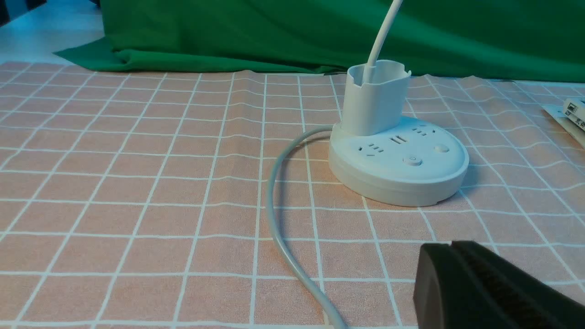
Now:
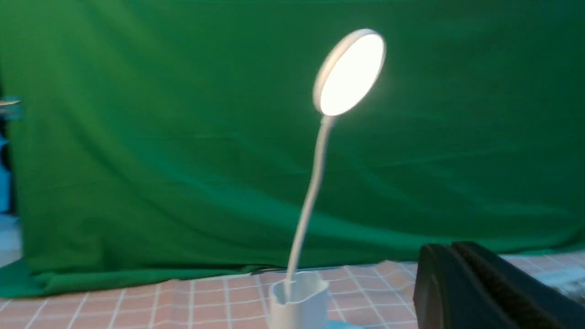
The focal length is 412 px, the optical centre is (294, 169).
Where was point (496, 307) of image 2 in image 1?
on the gripper
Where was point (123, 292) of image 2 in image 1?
[200, 76]
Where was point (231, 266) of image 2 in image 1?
[305, 64]
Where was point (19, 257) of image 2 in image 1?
[101, 36]
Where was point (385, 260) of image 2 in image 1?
[471, 76]
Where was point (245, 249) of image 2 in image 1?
[320, 47]
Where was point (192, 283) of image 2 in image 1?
[265, 75]
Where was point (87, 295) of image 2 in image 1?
[165, 74]
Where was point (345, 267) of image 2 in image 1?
[426, 75]
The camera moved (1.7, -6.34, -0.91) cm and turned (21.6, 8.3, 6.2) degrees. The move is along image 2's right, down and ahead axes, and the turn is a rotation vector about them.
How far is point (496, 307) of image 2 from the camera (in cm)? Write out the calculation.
In image 1: it moves with the camera, so can't triangulate
Depth ≈ 8.8 cm
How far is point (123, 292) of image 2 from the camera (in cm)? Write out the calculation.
In image 1: (200, 76)
Lens distortion: small
Without the rotation = (200, 76) rotated by (-21.6, -8.3, -6.2) degrees = (134, 247)
Disparity in y = 247 − 292 = -45 px
Pixels from centre = 247 − 169 = 78 px
Depth = (focal length × move down − pixels from centre × move ahead) ÷ disparity = (412 × (-6.34) − 78 × (-0.91)) ÷ (-45) = (-2612.08 − (-70.98)) ÷ (-45) = -2541.1 ÷ (-45) = 56.5 cm
